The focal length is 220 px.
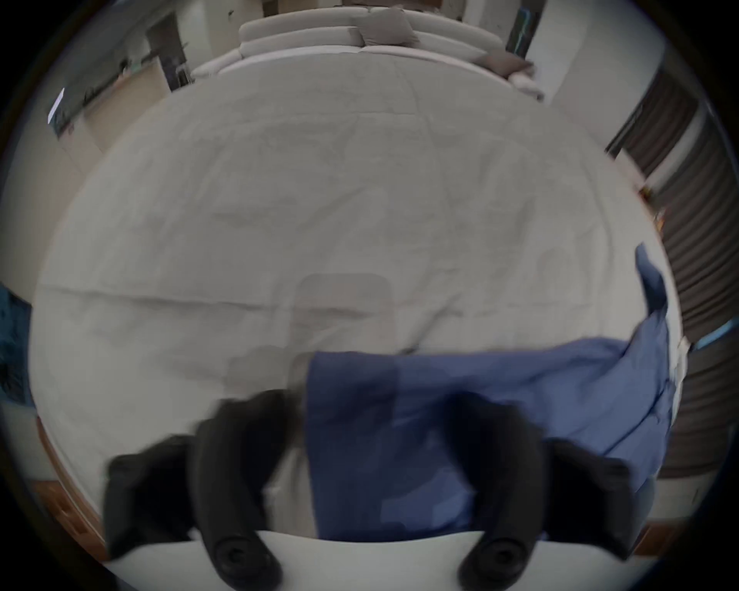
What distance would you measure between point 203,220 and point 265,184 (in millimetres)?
54

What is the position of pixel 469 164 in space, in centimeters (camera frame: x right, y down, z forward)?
(9.1, -12.1, 16.4)

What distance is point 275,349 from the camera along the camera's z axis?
102 millimetres

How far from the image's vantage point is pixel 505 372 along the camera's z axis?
88 mm

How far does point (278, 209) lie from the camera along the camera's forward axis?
0.427ft

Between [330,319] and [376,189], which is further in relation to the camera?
[376,189]

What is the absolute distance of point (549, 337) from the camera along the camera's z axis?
4.64 inches

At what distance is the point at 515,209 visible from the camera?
5.94 inches

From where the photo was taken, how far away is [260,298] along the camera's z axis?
11.0 cm

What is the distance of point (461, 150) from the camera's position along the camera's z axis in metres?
0.170

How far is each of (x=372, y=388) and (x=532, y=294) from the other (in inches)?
4.95

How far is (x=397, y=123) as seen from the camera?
0.584 feet

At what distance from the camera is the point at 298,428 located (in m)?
0.078

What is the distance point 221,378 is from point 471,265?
160 mm

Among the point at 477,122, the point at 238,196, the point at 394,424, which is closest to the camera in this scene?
the point at 394,424

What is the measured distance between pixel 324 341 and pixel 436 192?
0.422 ft

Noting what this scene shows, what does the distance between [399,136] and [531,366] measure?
210mm

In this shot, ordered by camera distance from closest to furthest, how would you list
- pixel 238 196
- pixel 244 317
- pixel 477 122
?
pixel 244 317, pixel 238 196, pixel 477 122

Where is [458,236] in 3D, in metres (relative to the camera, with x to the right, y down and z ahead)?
(0.059, -0.040, 0.134)

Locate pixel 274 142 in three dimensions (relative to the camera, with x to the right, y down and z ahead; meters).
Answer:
(-0.088, -0.143, 0.157)

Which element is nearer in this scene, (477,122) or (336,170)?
(336,170)

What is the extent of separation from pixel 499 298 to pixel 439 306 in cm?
4.4
